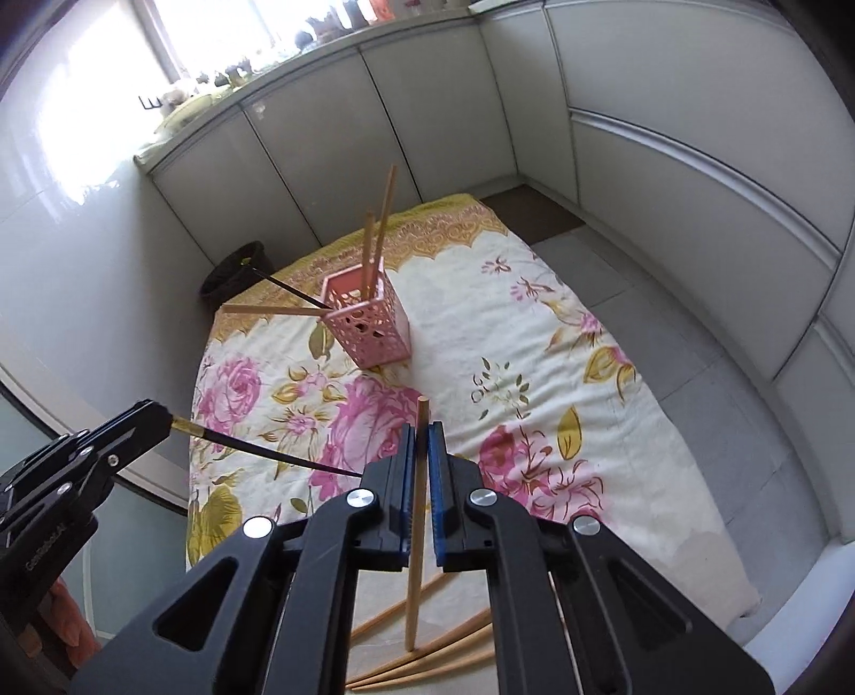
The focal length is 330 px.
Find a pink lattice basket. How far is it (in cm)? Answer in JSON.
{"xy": [372, 331], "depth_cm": 35.8}
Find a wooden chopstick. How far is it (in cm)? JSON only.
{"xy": [390, 194], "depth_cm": 30.8}
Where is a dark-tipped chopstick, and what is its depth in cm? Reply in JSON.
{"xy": [179, 423], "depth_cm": 12.7}
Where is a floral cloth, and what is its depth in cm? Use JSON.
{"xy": [533, 392], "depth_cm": 31.3}
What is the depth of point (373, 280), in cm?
34.5
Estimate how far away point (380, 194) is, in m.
1.061
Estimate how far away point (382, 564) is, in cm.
6.5
